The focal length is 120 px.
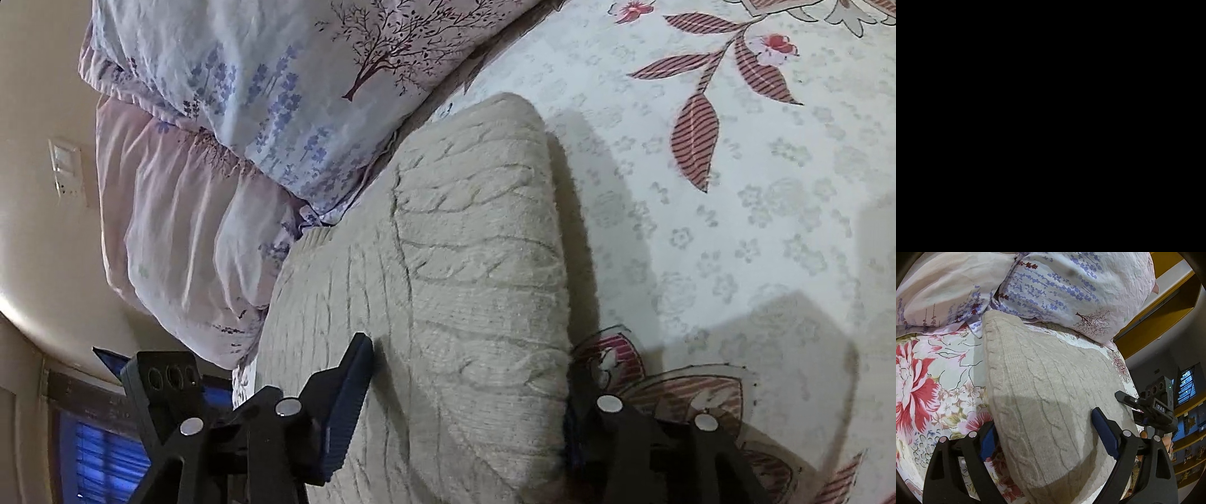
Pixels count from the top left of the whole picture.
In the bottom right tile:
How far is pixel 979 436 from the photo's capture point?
0.067 metres

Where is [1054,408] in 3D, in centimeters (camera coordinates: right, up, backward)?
(0.3, -2.3, -9.1)

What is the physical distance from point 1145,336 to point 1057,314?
1535mm

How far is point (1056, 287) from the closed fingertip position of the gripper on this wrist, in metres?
0.184

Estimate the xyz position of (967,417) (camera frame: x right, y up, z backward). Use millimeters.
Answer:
(-80, -38, -90)

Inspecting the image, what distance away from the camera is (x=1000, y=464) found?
0.279ft

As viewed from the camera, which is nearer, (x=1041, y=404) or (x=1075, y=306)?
(x=1041, y=404)

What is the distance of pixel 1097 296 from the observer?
17.9 centimetres

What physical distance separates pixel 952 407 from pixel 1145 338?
5.656 ft

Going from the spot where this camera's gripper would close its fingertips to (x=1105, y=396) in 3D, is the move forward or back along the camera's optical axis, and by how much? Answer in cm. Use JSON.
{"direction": "forward", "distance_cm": 2.6}

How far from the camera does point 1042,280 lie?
13.6 cm

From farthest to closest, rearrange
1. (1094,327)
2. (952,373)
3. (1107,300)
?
(1094,327) > (1107,300) > (952,373)

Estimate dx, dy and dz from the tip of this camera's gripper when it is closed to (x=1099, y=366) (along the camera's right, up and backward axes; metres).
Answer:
(0.085, 0.056, -0.062)

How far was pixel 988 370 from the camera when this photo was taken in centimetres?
8.9

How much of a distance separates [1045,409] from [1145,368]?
133.27 inches

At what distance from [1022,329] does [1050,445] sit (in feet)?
0.420

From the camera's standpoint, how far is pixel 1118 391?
18.1cm

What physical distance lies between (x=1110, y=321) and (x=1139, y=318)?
507mm

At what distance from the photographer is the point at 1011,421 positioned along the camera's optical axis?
74 mm

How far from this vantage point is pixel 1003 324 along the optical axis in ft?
0.392

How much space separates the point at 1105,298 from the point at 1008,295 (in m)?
0.189

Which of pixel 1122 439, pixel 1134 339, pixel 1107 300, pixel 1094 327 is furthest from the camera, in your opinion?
pixel 1134 339

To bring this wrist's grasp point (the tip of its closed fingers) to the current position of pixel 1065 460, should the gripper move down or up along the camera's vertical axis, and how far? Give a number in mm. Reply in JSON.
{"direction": "down", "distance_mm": 26}

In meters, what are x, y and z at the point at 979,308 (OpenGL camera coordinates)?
(-0.096, 0.095, -0.117)

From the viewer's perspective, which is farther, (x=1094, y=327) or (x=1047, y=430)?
(x=1094, y=327)

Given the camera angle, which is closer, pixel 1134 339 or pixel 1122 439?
pixel 1122 439

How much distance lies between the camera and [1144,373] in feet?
7.882
